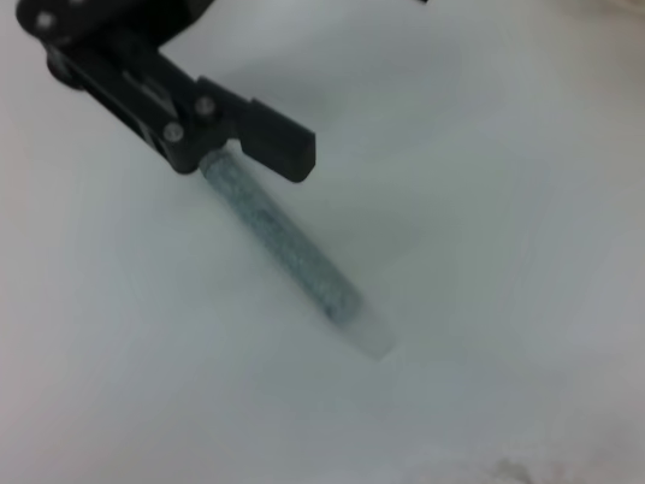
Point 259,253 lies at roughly 27.1 centimeters from the camera.
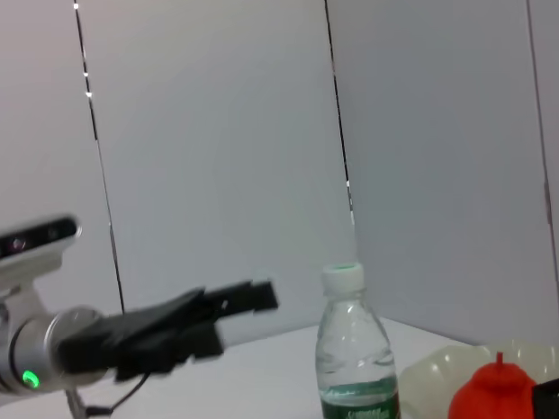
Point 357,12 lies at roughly 82.7 centimeters from the camera.
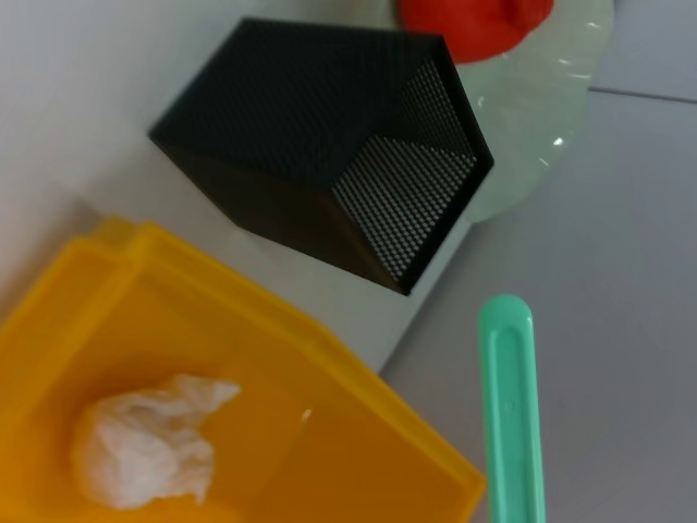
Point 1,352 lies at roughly 22.3 centimeters from the camera.
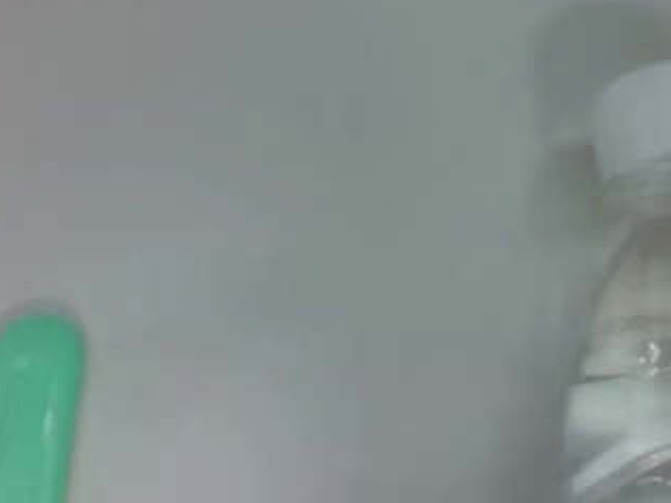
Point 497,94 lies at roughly 25.6 centimeters from the camera.
